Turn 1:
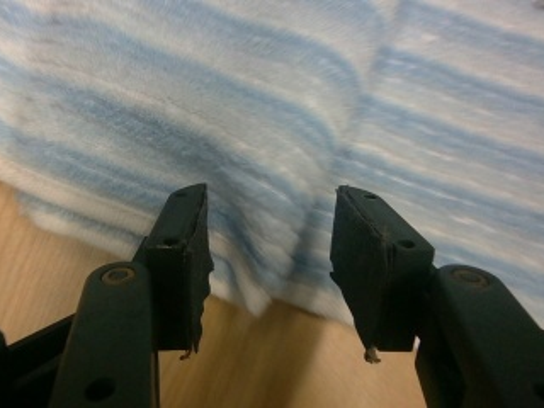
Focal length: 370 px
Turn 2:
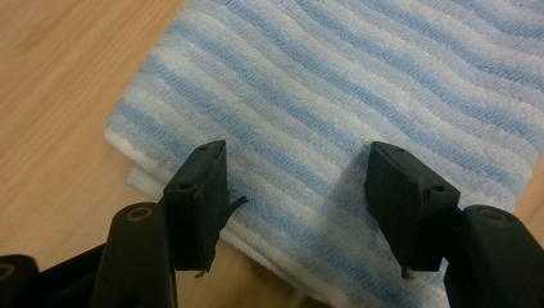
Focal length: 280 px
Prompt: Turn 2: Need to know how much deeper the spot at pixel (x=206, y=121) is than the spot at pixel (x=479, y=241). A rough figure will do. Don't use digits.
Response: five centimetres

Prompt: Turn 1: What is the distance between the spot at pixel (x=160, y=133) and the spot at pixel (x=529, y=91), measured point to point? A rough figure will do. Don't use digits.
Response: thirteen centimetres

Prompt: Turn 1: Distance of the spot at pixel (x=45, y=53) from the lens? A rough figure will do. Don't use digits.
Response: twelve centimetres

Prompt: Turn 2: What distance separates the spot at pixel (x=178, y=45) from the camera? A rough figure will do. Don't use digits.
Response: thirteen centimetres

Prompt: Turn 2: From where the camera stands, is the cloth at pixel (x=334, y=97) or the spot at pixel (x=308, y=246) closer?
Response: the spot at pixel (x=308, y=246)

